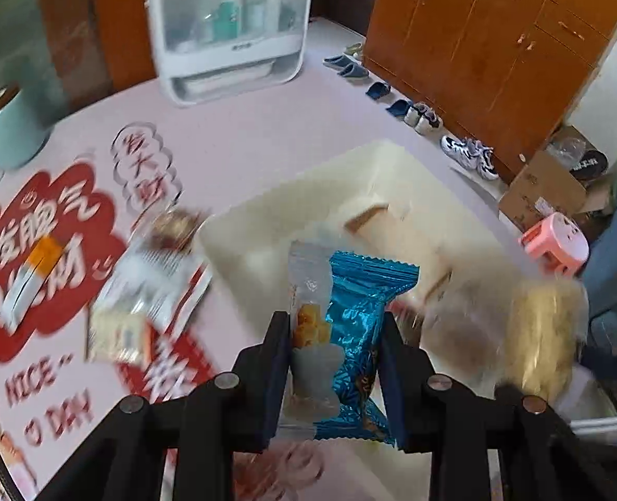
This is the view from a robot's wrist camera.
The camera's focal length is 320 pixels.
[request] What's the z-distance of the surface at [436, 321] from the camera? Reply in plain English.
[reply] 28.9cm, roughly.
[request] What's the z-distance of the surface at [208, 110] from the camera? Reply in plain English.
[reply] 47.4cm, roughly.
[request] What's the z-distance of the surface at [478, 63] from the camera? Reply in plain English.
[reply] 130.7cm, roughly.
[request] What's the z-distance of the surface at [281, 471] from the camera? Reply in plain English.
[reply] 23.9cm, roughly.
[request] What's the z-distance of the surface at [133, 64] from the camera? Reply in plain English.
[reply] 48.7cm, roughly.
